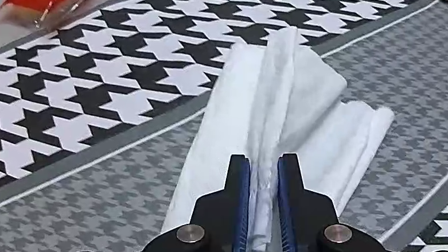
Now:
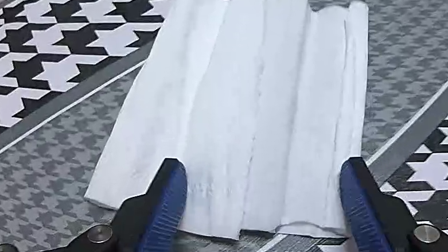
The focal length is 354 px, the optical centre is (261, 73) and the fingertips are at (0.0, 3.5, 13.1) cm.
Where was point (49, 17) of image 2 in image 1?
[62, 69]
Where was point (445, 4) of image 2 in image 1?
out of view
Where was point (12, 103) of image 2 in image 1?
[21, 153]
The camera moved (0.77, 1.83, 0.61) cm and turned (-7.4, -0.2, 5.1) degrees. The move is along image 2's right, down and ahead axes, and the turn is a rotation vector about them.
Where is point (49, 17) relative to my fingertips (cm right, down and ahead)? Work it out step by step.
Match in image 1: (62, 69)
Lens distortion: too large to triangulate
Depth by eye ≈ 19.3 cm
Right of the camera ≈ -13.5 cm
Down from the camera ≈ -3.6 cm
From the fingertips = (right, down, depth) - fingertips = (-13.5, -3.6, 19.3) - (0.0, 3.5, 13.1) = (-13.5, -7.1, 6.2) cm
Between the fingers? no
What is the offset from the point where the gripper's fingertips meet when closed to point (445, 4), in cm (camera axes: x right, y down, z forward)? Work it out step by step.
Match in image 1: out of view, so can't triangulate
Depth by eye ≈ 19.1 cm
Right of the camera ≈ 11.1 cm
Down from the camera ≈ -4.2 cm
From the fingertips = (right, down, depth) - fingertips = (11.1, -4.2, 19.1) - (0.0, 3.5, 13.1) = (11.1, -7.7, 6.0) cm
Between the fingers? no
